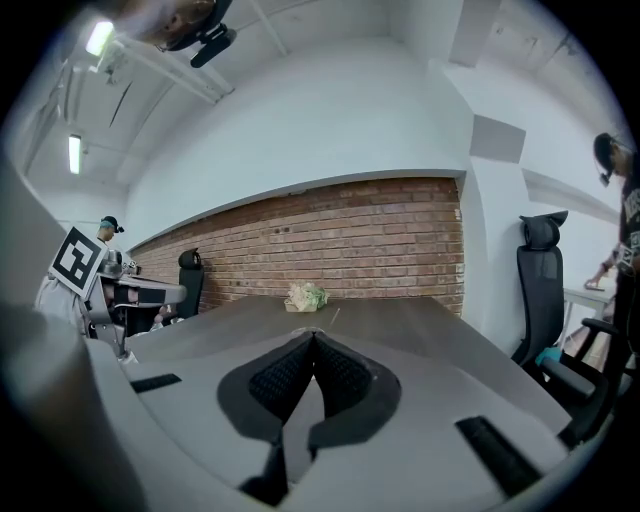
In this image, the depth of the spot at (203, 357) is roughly 325 mm.
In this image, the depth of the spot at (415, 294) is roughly 748 mm.
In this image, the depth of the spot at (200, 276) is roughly 947 mm.
